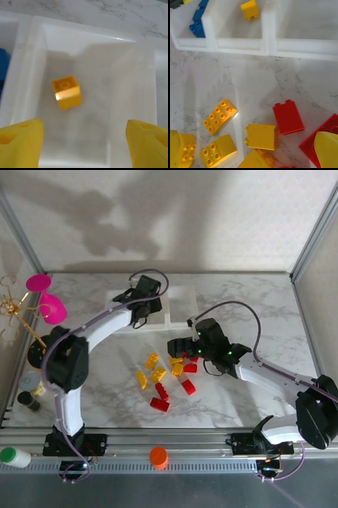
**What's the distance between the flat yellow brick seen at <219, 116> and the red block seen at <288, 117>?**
About 12.5 centimetres.

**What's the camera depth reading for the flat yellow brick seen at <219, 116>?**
About 24.7 centimetres.

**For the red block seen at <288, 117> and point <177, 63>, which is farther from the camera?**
Point <177, 63>.

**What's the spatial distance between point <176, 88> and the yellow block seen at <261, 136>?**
About 24.9 centimetres.

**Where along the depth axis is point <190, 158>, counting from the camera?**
About 23.2 centimetres.

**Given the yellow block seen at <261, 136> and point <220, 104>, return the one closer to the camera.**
The yellow block seen at <261, 136>.

